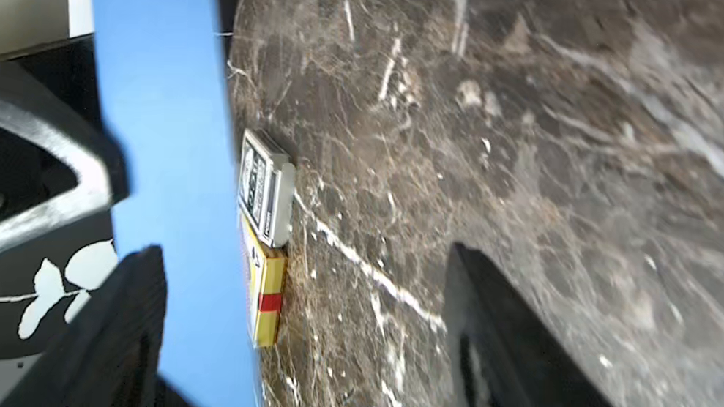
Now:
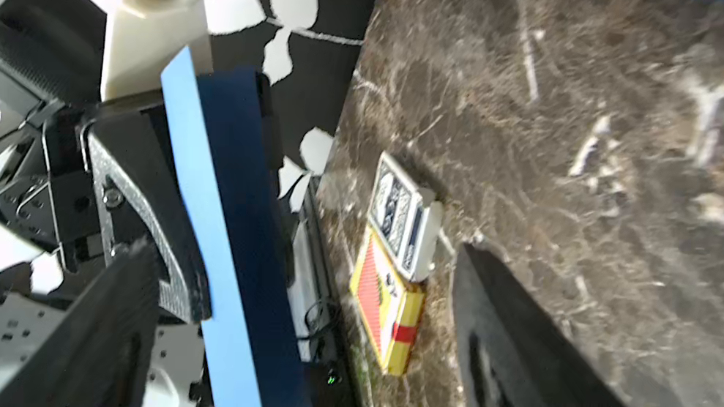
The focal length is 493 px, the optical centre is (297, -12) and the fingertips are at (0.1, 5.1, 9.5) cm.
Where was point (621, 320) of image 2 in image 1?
[418, 220]
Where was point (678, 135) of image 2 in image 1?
[444, 37]
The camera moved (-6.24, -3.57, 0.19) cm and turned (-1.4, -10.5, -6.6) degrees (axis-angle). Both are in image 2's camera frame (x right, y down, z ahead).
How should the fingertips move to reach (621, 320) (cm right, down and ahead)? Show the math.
Match in image 1: (418, 220)
Lens distortion: small
Without the rotation = (418, 220) rotated by (1.4, 10.5, 6.6) degrees = (488, 237)
Parallax in x = 488 - 621 = -133 px
Pixels from centre = 488 - 297 = 191 px
Depth = (focal length * move right - pixels from centre * move ahead) / parallax = (493 * (-6.24) - 191 * 0.19) / (-133) = (-3076.32 - 36.29) / (-133) = -3112.61 / (-133) = 23.4 cm
Right of the camera: about 15.4 cm
Down from the camera: about 14.7 cm
Offset = (right, down, depth) - fingertips = (15.4, 14.7, 23.4) - (0.1, 5.1, 9.5) = (15.3, 9.6, 13.9) cm
Between the fingers? no
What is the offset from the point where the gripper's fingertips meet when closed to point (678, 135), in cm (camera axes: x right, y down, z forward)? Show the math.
Match in image 1: (444, 37)
Lens distortion: small
Without the rotation = (444, 37) rotated by (1.4, 10.5, 6.6) degrees = (542, 51)
Parallax in x = 542 - 678 = -136 px
Pixels from centre = 542 - 297 = 245 px
Depth = (focal length * move right - pixels from centre * move ahead) / parallax = (493 * (-6.24) - 245 * 0.19) / (-136) = (-3076.32 - 46.55) / (-136) = -3122.87 / (-136) = 23.0 cm
Right of the camera: about 17.8 cm
Down from the camera: about 6.4 cm
Offset = (right, down, depth) - fingertips = (17.8, 6.4, 23.0) - (0.1, 5.1, 9.5) = (17.7, 1.3, 13.5) cm
Between the fingers? no
